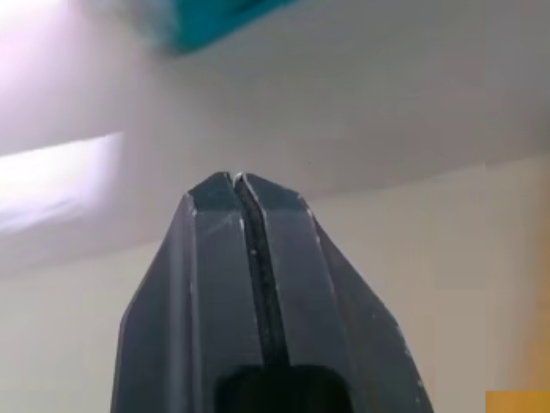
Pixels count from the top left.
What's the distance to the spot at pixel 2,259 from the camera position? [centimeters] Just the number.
25.3
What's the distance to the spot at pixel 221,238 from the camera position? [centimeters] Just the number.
7.4
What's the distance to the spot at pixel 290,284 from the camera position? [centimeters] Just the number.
7.0
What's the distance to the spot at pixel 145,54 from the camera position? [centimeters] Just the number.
33.7
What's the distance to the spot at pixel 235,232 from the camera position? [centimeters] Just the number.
7.6
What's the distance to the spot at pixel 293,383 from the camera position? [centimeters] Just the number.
6.2
